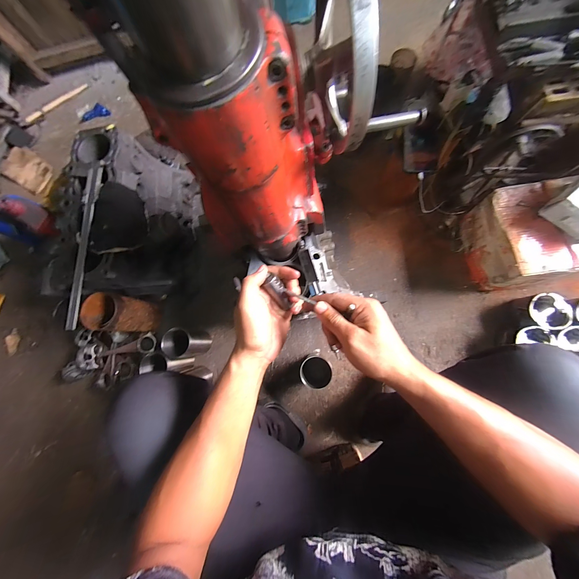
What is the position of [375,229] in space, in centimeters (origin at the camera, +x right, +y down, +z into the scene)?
(27.0, -18.8, 77.5)

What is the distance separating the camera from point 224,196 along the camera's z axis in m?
0.28

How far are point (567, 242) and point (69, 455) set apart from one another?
1428 mm

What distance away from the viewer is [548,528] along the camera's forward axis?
235 mm

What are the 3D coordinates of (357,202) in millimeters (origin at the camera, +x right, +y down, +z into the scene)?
(215, -277, 785)

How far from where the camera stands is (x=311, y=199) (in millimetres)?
412

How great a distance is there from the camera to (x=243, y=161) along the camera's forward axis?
8.05 inches

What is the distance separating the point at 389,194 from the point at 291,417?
0.70m

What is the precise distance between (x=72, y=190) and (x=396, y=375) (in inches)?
31.44

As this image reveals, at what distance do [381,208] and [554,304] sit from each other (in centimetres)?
50.3

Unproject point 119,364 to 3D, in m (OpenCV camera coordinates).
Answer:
(-0.523, 0.232, 0.760)

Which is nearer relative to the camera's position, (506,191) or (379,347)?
(379,347)

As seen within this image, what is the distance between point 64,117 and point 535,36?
1523mm

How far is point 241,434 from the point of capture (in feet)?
1.00

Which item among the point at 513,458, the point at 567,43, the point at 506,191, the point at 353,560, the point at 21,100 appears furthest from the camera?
the point at 21,100

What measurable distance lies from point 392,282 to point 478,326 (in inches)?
10.01

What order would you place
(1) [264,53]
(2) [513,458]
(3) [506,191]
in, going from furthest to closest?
(3) [506,191] > (2) [513,458] > (1) [264,53]

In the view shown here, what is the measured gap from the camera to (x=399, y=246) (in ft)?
2.47

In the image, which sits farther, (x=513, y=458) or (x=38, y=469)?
(x=38, y=469)

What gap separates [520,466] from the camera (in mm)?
236

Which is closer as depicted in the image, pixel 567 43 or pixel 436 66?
pixel 567 43

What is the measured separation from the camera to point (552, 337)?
0.60 meters

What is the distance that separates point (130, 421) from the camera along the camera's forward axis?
0.33m
